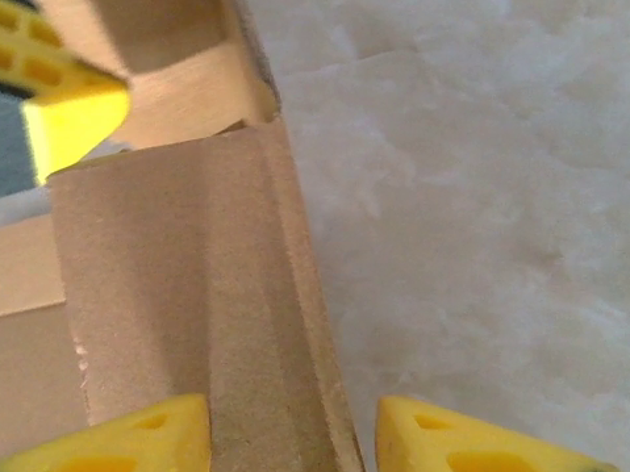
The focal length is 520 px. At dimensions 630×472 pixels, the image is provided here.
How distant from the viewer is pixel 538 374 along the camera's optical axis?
232 millimetres

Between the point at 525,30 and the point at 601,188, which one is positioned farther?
the point at 525,30

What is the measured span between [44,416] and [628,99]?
0.336 metres

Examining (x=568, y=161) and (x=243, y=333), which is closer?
(x=243, y=333)

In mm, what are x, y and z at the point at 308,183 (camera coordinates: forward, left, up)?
(274, 4, 28)

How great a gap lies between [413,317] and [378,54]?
5.63 inches

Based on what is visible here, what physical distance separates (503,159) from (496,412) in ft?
0.388

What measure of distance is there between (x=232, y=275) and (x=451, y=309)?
0.543ft

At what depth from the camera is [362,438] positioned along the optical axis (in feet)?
0.788

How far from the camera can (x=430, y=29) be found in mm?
281

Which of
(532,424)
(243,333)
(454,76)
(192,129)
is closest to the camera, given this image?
(243,333)

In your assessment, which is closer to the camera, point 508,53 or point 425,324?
point 425,324

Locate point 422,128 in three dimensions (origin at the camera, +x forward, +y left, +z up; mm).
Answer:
(269, -55, 56)

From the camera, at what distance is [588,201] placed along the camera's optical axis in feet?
0.802

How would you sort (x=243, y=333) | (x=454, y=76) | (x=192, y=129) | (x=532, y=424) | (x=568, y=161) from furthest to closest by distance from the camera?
1. (x=454, y=76)
2. (x=568, y=161)
3. (x=532, y=424)
4. (x=192, y=129)
5. (x=243, y=333)

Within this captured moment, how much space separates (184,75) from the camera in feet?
0.539

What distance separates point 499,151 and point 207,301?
0.652ft

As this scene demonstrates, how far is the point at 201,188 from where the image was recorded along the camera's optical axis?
0.354 feet

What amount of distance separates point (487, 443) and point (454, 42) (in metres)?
0.247

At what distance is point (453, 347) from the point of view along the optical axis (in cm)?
24.2

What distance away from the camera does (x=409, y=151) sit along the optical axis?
0.267 m

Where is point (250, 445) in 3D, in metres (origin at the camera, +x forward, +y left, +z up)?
(0.096, 0.012, -0.039)

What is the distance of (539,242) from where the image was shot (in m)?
0.245
